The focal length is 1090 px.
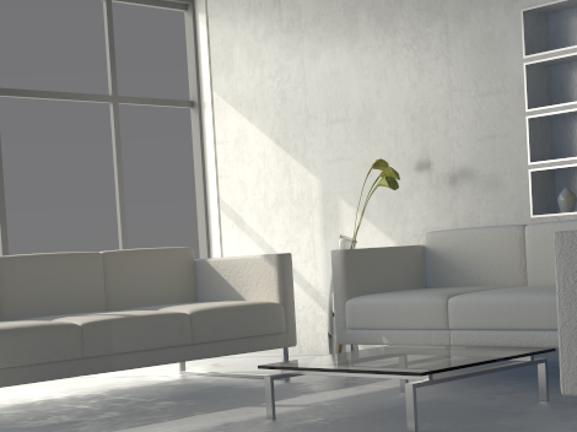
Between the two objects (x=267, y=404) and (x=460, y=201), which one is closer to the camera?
(x=267, y=404)

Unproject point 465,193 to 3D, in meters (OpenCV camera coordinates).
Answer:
(0.89, -0.11, 5.58)

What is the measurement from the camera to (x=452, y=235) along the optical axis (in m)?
5.35

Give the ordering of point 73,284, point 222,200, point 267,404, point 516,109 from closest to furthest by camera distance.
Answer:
point 267,404 < point 73,284 < point 516,109 < point 222,200

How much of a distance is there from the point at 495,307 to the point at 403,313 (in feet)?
1.55

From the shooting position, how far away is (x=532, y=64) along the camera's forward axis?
5.38m

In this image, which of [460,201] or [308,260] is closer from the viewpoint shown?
[460,201]

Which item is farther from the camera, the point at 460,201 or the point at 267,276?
the point at 460,201

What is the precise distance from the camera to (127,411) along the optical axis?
423 centimetres

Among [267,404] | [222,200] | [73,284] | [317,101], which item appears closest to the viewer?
[267,404]

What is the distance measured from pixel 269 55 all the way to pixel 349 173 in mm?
941

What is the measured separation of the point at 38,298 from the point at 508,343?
6.68ft

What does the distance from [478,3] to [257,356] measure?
2.32 meters

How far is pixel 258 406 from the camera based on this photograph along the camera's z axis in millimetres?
4172

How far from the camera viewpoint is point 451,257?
17.5 ft

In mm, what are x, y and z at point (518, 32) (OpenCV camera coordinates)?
(1086, -862, 5367)

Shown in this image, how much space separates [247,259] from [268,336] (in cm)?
43

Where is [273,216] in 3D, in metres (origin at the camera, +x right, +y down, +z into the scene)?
(-0.09, 0.01, 6.54)

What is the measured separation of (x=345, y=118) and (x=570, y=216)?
1479 mm

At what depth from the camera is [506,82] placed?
17.8 feet

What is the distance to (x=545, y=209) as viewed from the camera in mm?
5398

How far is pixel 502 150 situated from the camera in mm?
5428

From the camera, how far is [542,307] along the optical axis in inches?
170
